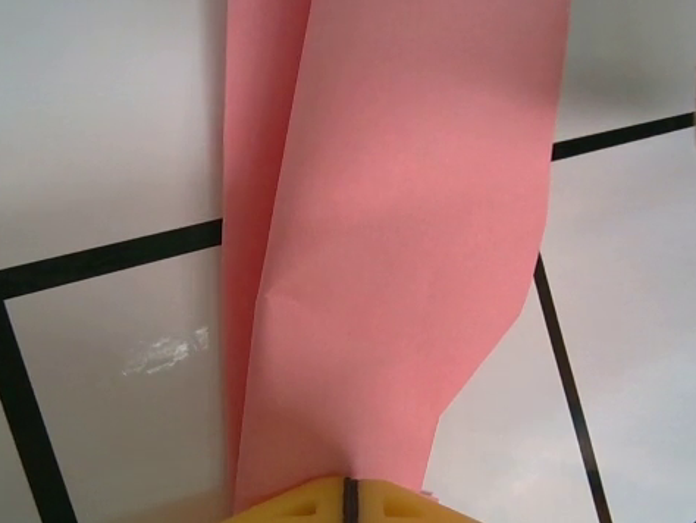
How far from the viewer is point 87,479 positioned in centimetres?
7.7

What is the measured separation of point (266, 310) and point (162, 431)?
0.077ft

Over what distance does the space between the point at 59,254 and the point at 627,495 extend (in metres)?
0.129

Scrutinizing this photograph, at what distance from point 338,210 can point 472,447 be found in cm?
5.3

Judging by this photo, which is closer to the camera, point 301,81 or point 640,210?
point 301,81

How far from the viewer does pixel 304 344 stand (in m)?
0.094

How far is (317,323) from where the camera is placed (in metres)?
0.096

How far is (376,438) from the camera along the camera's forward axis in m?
0.100

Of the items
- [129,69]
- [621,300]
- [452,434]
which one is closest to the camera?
[129,69]

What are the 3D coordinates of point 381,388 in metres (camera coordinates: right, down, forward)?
(0.006, 0.022, 0.101)

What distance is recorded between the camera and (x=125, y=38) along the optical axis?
0.291 feet

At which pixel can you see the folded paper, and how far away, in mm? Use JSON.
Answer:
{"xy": [389, 235], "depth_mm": 105}

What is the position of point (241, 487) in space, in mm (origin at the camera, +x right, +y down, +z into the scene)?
(-16, 34, 86)

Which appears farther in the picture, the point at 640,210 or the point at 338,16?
the point at 640,210

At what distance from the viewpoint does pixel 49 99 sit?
0.082 meters

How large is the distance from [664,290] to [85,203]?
13.6cm

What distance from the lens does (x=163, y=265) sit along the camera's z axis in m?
0.087

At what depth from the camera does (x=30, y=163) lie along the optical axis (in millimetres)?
80
